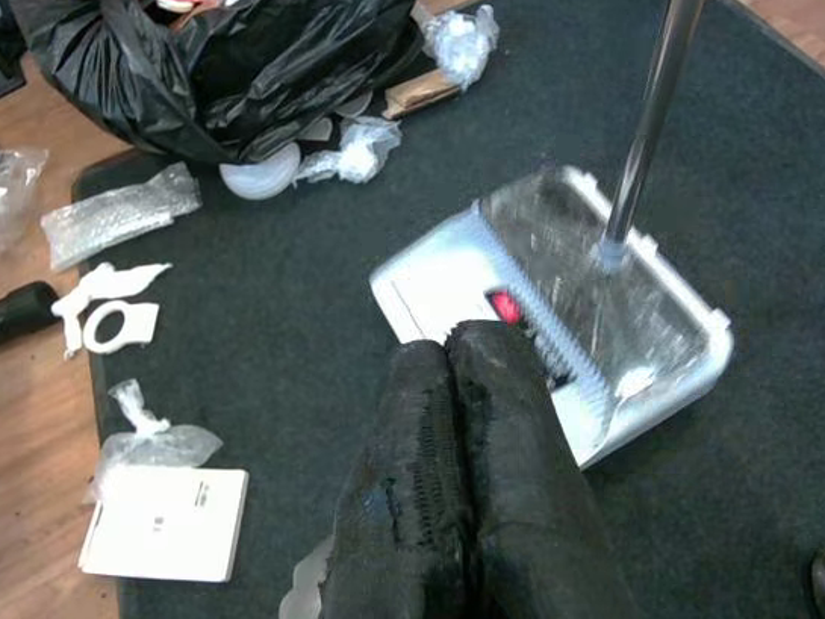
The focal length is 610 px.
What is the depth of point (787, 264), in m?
0.628
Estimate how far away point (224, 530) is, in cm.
56.0
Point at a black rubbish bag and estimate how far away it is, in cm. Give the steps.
Position in the image: (223, 88)
Endpoints: (21, 27), (415, 27)
Size in pixels = 415 − 21 = 394 px
Actual size ≈ 45.1 cm
Distance = focal length × actual size / size in pixels = 610 × 45.1 / 394 = 69.8 cm
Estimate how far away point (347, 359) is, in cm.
64.3
